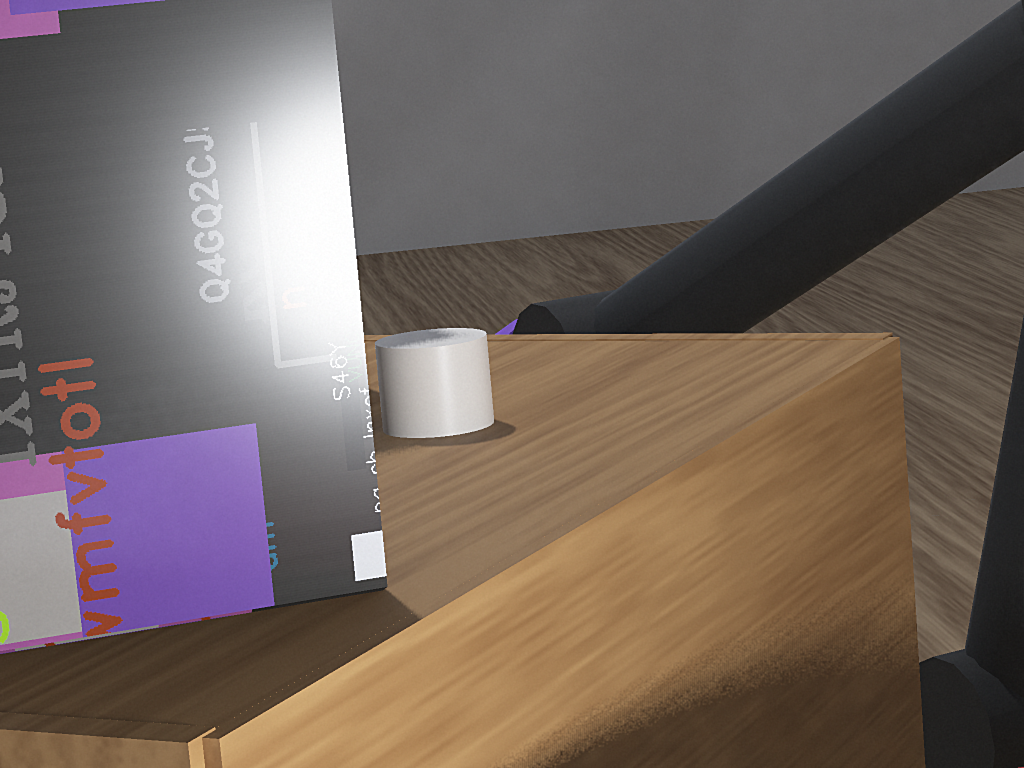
Query: Depth comparison between the spot at pixel (973, 683) and the cylinder near (434, 382): which is farther?
Result: The spot at pixel (973, 683).
Query: From the camera, how far is the spot at pixel (602, 189) in cm?
Result: About 356.3 centimetres.
Query: What distance separates the spot at pixel (979, 748) from the camera in cm?
Result: About 104.6 centimetres.
